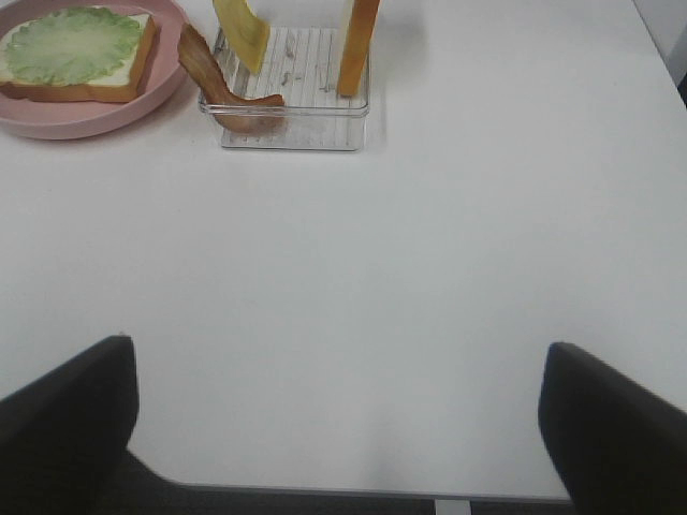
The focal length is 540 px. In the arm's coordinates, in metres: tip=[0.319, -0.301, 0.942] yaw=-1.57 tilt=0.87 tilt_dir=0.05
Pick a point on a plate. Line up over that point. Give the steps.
Plate: at (41, 120)
Where the gripper would land: (356, 474)
Error right in the picture ≈ -0.263 m
Error up in the picture ≈ 0.284 m
Picture right, in the arm's axes = (cos(yaw), sin(yaw)) = (cos(-1.57), sin(-1.57)) = (0.001, -1.000)
Picture up, in the arm's axes = (-sin(yaw), cos(yaw)) = (1.000, 0.001)
Move = error right · picture right + error up · picture up = -0.263 · (0.001, -1.000) + 0.284 · (1.000, 0.001) = (0.284, 0.263) m
New position = tip + move = (0.319, -0.301) + (0.284, 0.263) = (0.603, -0.038) m
Distance to move = √(0.284² + 0.263²) = 0.387 m
Lined up before moving (within 0.02 m)? 0.387 ≥ 0.02, so no
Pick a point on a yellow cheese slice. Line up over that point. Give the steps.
Yellow cheese slice: at (247, 32)
Where the gripper would land: (356, 474)
Error right in the picture ≈ -0.093 m
Error up in the picture ≈ 0.377 m
Picture right, in the arm's axes = (cos(yaw), sin(yaw)) = (cos(-1.57), sin(-1.57)) = (0.001, -1.000)
Picture up, in the arm's axes = (-sin(yaw), cos(yaw)) = (1.000, 0.001)
Move = error right · picture right + error up · picture up = -0.093 · (0.001, -1.000) + 0.377 · (1.000, 0.001) = (0.377, 0.093) m
New position = tip + move = (0.319, -0.301) + (0.377, 0.093) = (0.696, -0.208) m
Distance to move = √(0.377² + 0.093²) = 0.388 m
Lined up before moving (within 0.02 m)? 0.388 ≥ 0.02, so no
